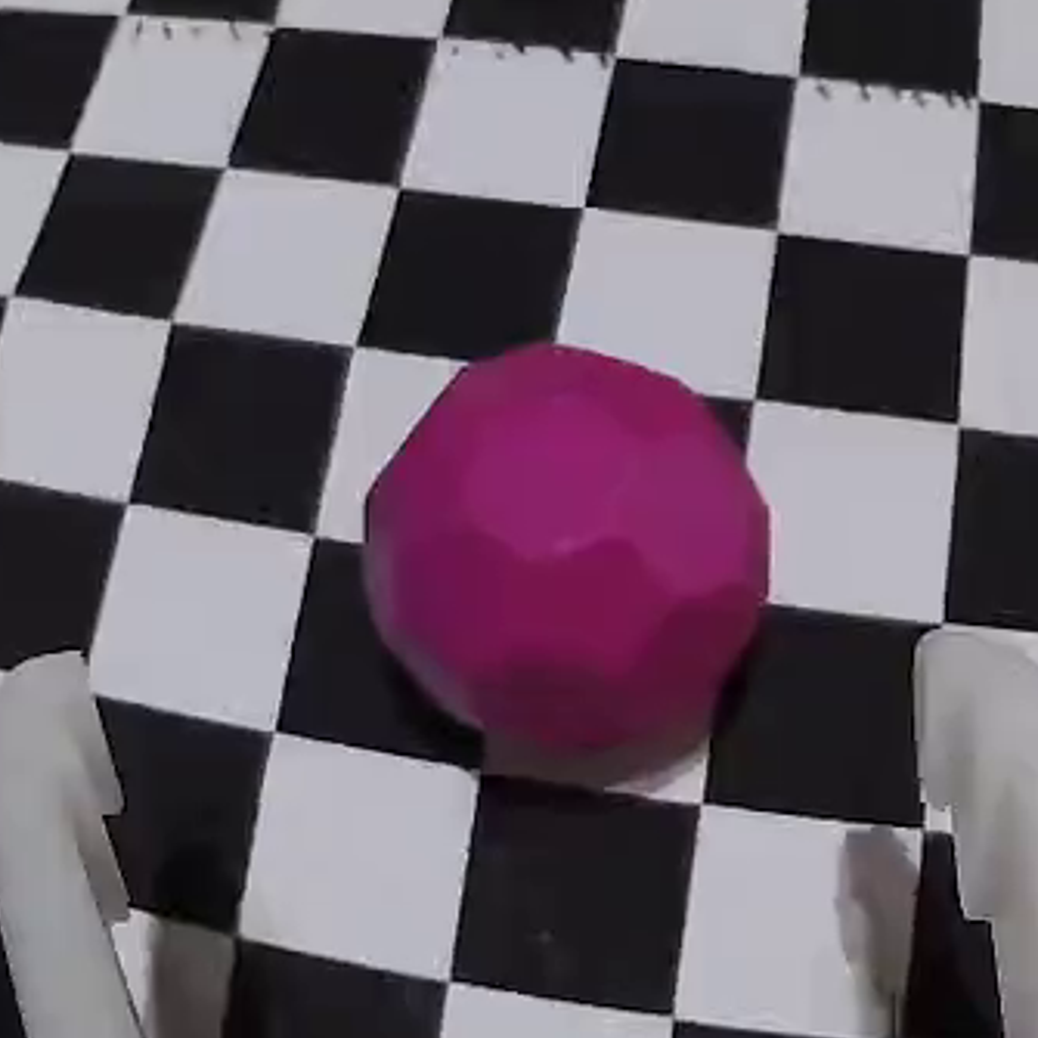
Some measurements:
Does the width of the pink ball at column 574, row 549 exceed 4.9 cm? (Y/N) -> N
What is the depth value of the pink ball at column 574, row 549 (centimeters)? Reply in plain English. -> The depth of the pink ball at column 574, row 549 is 12.6 cm.
